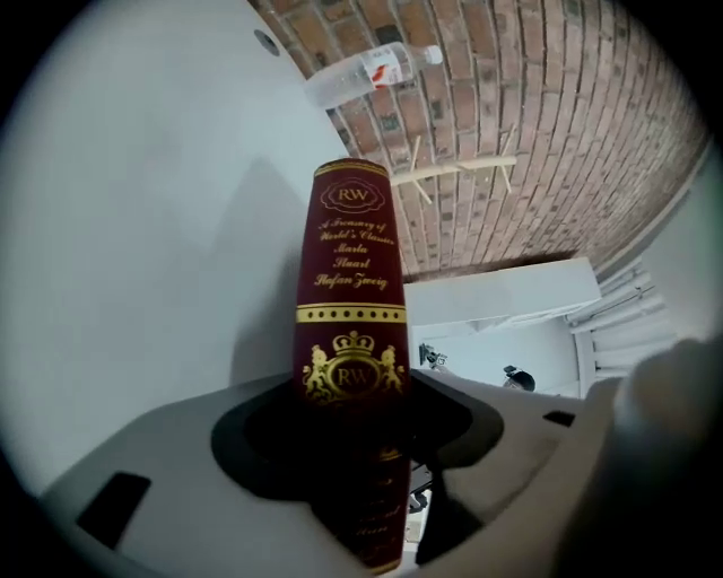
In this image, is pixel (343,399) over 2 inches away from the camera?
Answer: yes
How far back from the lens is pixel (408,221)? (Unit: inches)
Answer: Estimated at 23.1 inches.
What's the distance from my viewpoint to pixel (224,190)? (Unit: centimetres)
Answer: 8.7 centimetres.
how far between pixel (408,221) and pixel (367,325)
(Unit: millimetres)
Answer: Roughly 600 millimetres in a straight line.
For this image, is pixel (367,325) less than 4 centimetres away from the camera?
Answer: no
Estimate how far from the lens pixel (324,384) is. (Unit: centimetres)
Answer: Looks like 7.4 centimetres.
